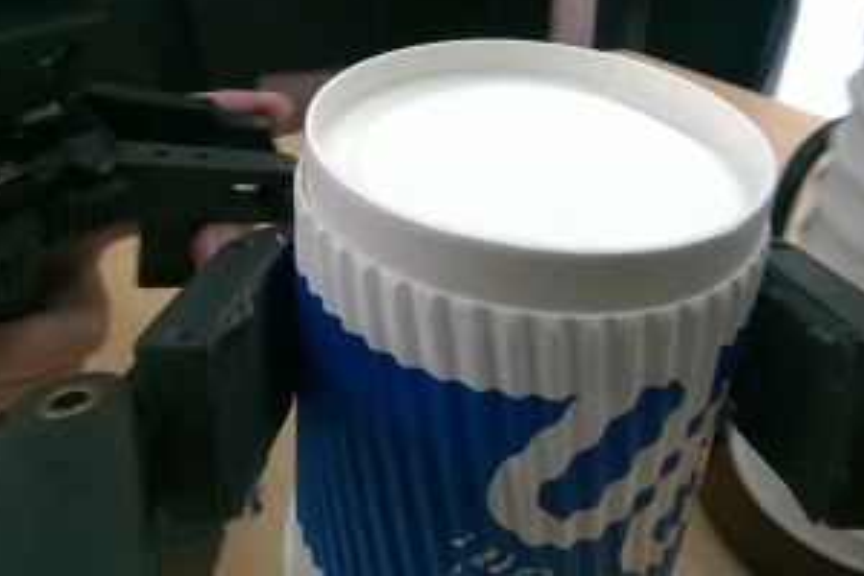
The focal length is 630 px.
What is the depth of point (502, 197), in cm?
6.9
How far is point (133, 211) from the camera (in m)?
0.16
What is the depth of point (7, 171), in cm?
12.9
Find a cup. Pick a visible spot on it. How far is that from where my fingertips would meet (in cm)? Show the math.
Where the fingertips would meet: at (497, 265), depth: about 11.2 cm
Cup: at (516, 361), depth: about 6.2 cm
Ahead = object depth - fingertip depth = 6.2 - 11.2 = -5.0 cm
Right of the fingertips: about -0.2 cm
Down from the fingertips: about 0.7 cm
Total distance = sqrt(ahead^2 + right^2 + down^2) = sqrt((-5.0)^2 + (-0.2)^2 + 0.7^2) = 5.1 cm
